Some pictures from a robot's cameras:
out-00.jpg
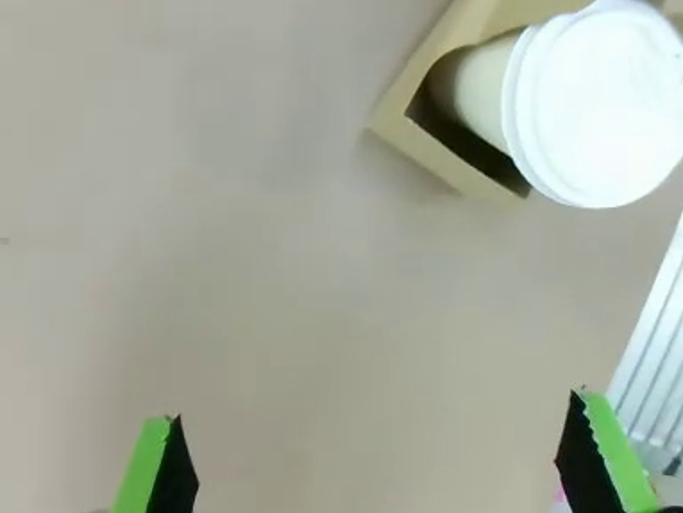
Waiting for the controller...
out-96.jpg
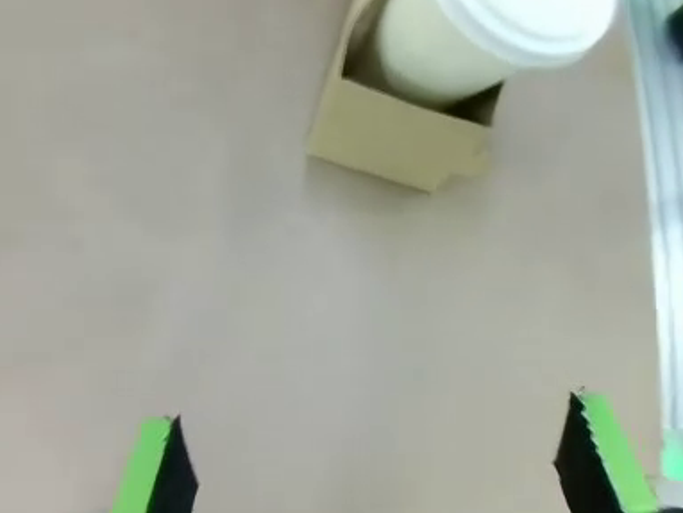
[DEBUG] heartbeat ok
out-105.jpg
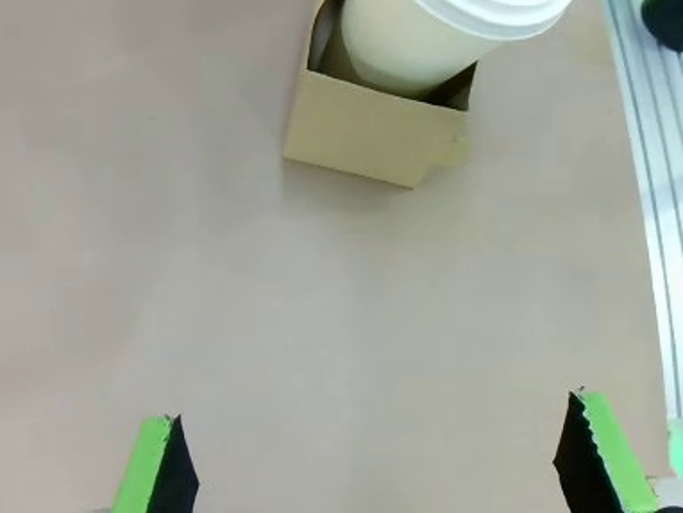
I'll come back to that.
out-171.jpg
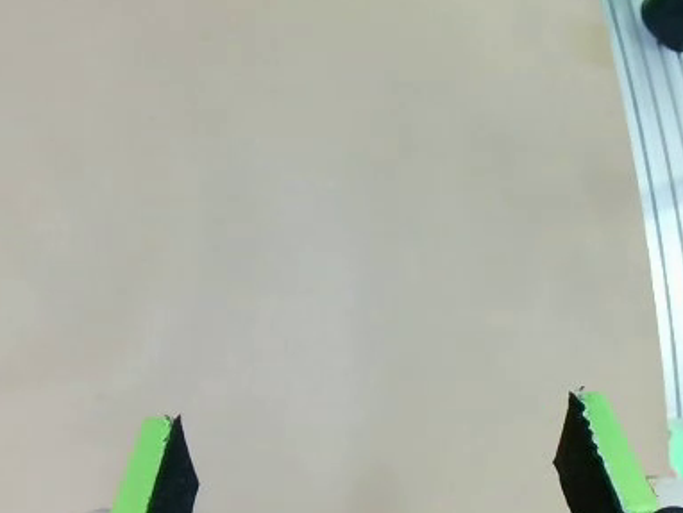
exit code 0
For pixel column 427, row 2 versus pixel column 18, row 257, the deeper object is pixel column 427, row 2.
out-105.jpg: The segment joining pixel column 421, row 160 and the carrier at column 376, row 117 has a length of 45 mm.
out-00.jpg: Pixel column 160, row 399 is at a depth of 407 mm.
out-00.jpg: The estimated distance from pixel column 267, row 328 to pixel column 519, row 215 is 185 mm.
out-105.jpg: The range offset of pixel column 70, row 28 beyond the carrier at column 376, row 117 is 52 mm.
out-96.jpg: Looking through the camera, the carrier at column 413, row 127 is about 330 mm away.
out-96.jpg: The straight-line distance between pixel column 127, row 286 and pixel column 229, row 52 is 161 mm.
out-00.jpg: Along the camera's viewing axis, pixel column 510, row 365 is 445 mm out.
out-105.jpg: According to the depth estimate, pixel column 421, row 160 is 356 mm from the camera.
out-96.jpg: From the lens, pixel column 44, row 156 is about 351 mm away.
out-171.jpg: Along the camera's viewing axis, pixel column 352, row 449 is 335 mm out.
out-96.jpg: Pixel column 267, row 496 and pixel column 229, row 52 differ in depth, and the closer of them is pixel column 267, row 496.
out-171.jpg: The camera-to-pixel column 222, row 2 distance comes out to 403 mm.
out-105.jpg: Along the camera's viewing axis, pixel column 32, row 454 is 299 mm out.
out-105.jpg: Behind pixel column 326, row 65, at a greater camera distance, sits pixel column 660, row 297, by 245 mm.
